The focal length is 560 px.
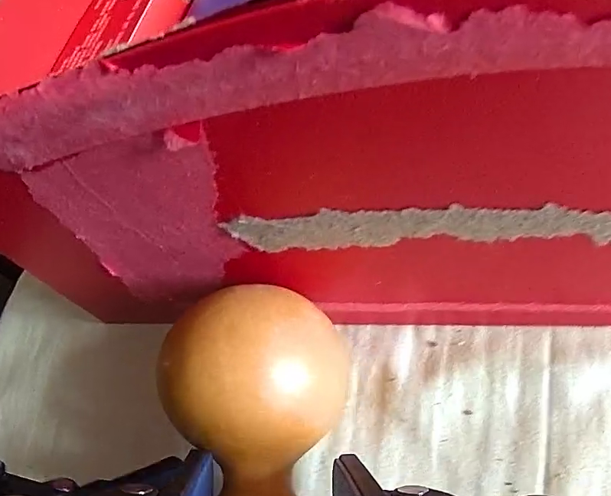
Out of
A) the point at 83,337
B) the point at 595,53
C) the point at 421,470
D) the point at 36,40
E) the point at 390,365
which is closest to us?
the point at 595,53

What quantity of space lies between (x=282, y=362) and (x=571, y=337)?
0.308ft

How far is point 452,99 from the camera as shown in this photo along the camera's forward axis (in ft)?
0.31

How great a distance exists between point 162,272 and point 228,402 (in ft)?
0.23

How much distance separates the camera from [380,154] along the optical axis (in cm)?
11.3

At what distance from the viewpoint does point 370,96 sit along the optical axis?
0.10m

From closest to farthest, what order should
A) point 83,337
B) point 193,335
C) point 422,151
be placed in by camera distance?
point 422,151
point 193,335
point 83,337

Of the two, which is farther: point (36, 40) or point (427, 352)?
point (36, 40)

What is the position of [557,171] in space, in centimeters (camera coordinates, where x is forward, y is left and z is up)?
(10.5, -5.0, 1.6)

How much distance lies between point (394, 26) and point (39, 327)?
0.790 ft

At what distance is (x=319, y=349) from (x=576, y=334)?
8.4 centimetres

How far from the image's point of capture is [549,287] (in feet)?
0.48

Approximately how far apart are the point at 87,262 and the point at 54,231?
0.068 ft

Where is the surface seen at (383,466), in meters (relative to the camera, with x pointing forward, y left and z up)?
(0.164, -0.024, -0.066)

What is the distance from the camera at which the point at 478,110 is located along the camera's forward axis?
0.10 metres

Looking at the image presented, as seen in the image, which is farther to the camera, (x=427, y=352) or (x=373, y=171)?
(x=427, y=352)

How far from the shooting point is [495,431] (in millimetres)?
157

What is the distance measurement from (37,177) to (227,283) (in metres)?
0.07

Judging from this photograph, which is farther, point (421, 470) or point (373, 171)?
point (421, 470)

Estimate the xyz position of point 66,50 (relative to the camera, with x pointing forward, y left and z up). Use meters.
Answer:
(0.218, 0.099, 0.086)

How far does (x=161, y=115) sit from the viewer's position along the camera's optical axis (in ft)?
0.37

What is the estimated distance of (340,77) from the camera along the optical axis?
0.10 m

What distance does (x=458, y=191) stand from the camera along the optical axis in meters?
0.12
